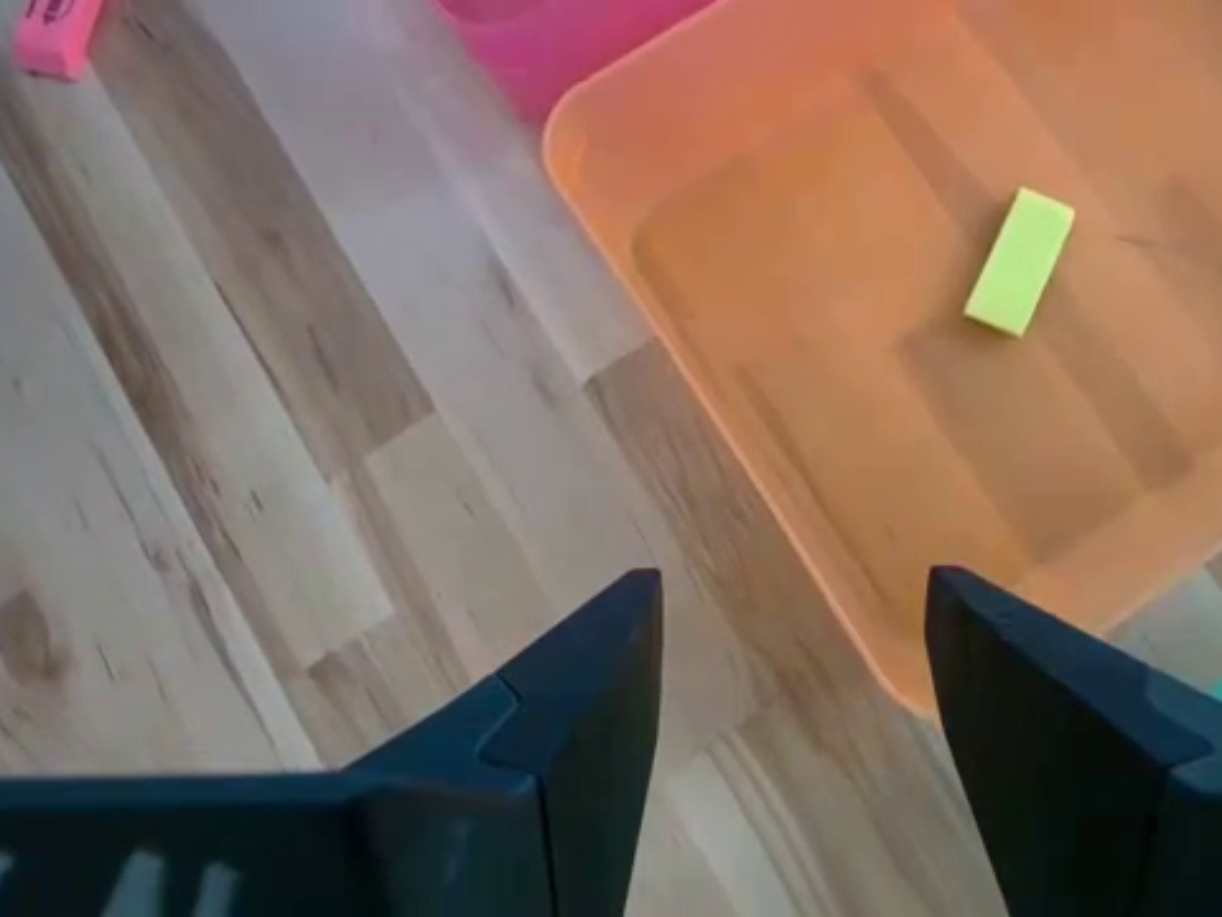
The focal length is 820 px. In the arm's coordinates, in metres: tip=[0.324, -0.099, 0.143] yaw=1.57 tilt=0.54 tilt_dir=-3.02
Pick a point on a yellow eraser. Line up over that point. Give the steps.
Yellow eraser: at (1017, 263)
Spot straight below the gripper: (796, 604)
Gap right in the picture ≈ 0.071 m
Gap up in the picture ≈ 0.107 m
Picture right, in the arm's axes = (cos(yaw), sin(yaw)) = (cos(1.57), sin(1.57)) = (0.001, 1.000)
Picture up, in the arm's axes = (-sin(yaw), cos(yaw)) = (-1.000, 0.001)
Move = gap right * picture right + gap up * picture up = 0.071 * (0.001, 1.000) + 0.107 * (-1.000, 0.001) = (-0.107, 0.071) m
Target = tip + move = (0.324, -0.099) + (-0.107, 0.071) = (0.217, -0.028) m
Distance to move = sqrt((-0.107)^2 + 0.071^2) = 0.128 m
Already lined up (within 0.02 m)? 0.128 >= 0.02, so no
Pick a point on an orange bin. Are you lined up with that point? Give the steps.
Orange bin: at (762, 360)
Spot straight below the gripper: (796, 604)
Gap right in the picture ≈ -0.010 m
Gap up in the picture ≈ 0.079 m
Picture right, in the arm's axes = (cos(yaw), sin(yaw)) = (cos(1.57), sin(1.57)) = (0.001, 1.000)
Picture up, in the arm's axes = (-sin(yaw), cos(yaw)) = (-1.000, 0.001)
Move = gap right * picture right + gap up * picture up = -0.010 * (0.001, 1.000) + 0.079 * (-1.000, 0.001) = (-0.079, -0.010) m
Target = tip + move = (0.324, -0.099) + (-0.079, -0.010) = (0.245, -0.109) m
Distance to move = sqrt((-0.079)^2 + (-0.010)^2) = 0.080 m
Lined up (within 0.02 m)? 0.080 >= 0.02, so no
